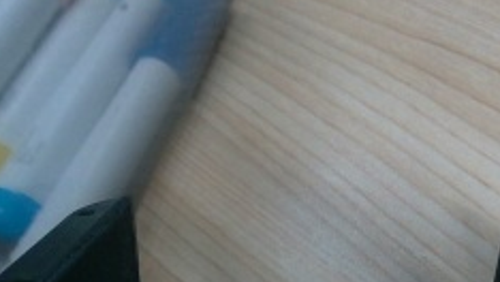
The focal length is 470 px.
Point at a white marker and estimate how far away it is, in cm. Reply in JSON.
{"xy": [9, 124], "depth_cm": 12.3}
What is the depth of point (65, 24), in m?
0.139
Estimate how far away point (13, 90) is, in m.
0.127
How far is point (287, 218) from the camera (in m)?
0.126
